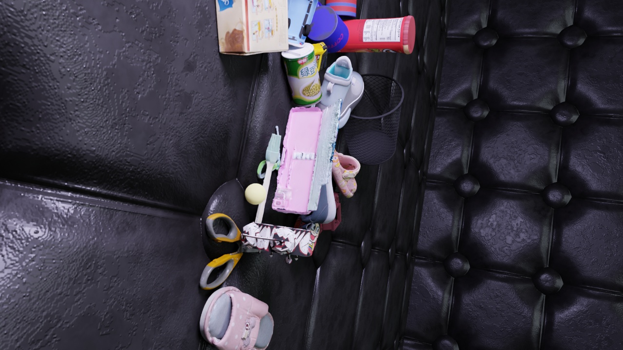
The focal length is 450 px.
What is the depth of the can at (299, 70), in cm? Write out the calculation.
Opposite edges: (297, 48), (311, 106)
Actual span parallel to the image plane ≈ 12.6 cm
Span in the image = √((311 - 297)² + (106 - 48)²) = 60 px
Distance from the camera = focal length × actual span / span in the image = 450 × 12.6 / 60 = 94.5 cm
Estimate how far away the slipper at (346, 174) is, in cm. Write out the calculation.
Opposite edges: (350, 155), (343, 195)
Actual span parallel to the image plane ≈ 11.1 cm
Span in the image = √((350 - 343)² + (195 - 155)²) = 41 px
Distance from the camera = focal length × actual span / span in the image = 450 × 11.1 / 41 = 121.8 cm
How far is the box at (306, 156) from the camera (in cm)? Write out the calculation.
Opposite edges: (315, 107), (297, 214)
Actual span parallel to the image plane ≈ 22.1 cm
Span in the image = √((315 - 297)² + (214 - 107)²) = 109 px
Distance from the camera = focal length × actual span / span in the image = 450 × 22.1 / 109 = 91.2 cm
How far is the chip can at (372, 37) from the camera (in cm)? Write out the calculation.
Opposite edges: (348, 32), (415, 34)
Actual span parallel to the image plane ≈ 16.4 cm
Span in the image = √((415 - 348)² + (34 - 32)²) = 67 px
Distance from the camera = focal length × actual span / span in the image = 450 × 16.4 / 67 = 110.1 cm
